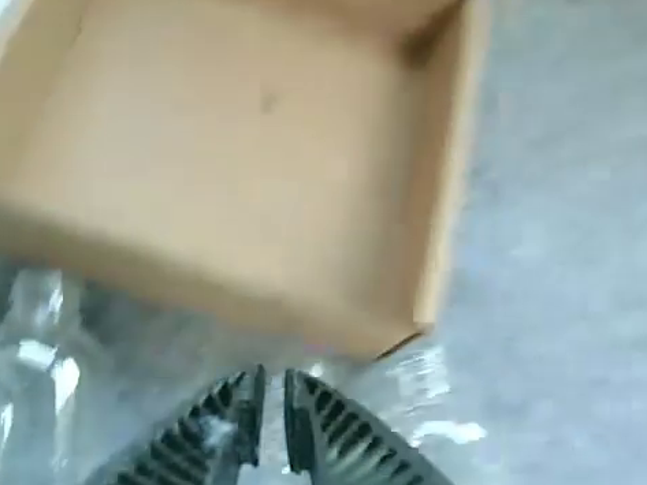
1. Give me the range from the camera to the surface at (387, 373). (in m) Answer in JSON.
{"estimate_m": 0.221}
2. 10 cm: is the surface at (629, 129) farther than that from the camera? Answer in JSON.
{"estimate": true}
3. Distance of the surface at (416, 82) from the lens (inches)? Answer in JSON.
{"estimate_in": 10.8}
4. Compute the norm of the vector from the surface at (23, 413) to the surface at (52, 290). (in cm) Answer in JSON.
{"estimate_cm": 3.8}
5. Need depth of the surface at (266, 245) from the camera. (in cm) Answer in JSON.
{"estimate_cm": 22.8}
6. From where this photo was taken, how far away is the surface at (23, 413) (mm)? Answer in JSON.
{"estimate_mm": 185}
